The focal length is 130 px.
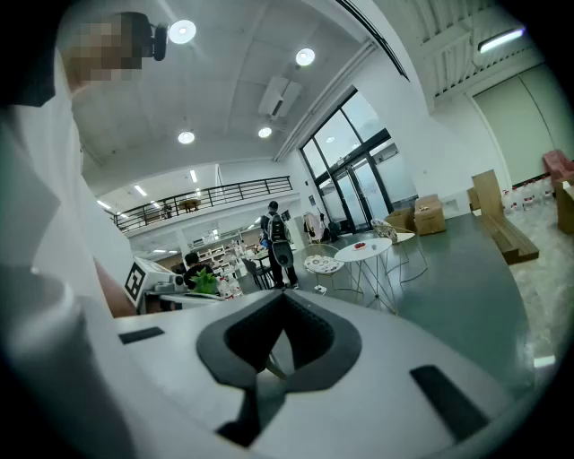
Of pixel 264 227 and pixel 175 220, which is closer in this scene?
pixel 264 227

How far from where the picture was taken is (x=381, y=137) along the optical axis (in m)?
3.050

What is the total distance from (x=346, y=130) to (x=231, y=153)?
4.760 m

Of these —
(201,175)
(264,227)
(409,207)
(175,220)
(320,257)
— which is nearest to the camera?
(320,257)

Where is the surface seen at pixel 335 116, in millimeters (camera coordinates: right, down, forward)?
(1824, -4001, 4071)

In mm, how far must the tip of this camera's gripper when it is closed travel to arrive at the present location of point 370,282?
1980

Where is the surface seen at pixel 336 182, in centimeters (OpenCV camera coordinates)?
(195.7, -166.9, 498.4)

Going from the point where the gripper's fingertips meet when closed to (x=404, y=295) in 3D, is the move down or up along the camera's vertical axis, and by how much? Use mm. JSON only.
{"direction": "down", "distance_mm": 656}

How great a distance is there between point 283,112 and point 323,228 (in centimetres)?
462.5

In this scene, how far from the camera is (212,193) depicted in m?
5.016

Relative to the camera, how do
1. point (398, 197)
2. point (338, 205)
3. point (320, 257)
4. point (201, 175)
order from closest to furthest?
point (320, 257) → point (398, 197) → point (338, 205) → point (201, 175)

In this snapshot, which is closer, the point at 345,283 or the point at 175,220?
the point at 345,283

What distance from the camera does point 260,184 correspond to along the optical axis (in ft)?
19.714

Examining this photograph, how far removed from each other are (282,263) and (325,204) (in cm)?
442.0

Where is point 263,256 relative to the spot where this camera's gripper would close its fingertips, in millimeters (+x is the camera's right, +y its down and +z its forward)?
(-444, 561, 2470)

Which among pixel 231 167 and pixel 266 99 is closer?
pixel 266 99

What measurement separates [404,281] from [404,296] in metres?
0.296

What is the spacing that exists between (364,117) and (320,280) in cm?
479.5

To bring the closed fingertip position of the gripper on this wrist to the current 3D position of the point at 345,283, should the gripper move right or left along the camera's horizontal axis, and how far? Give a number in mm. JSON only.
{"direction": "right", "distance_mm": 882}

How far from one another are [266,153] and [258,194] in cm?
223.5

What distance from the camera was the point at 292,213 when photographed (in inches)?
294.14

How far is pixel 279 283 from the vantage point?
2303mm

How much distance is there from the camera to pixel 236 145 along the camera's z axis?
5.443 meters

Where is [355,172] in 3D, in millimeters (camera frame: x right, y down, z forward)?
(2393, -1826, 4241)

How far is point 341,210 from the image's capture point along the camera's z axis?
5177 millimetres

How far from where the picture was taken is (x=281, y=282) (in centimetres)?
231.2

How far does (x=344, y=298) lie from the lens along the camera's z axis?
4.806ft
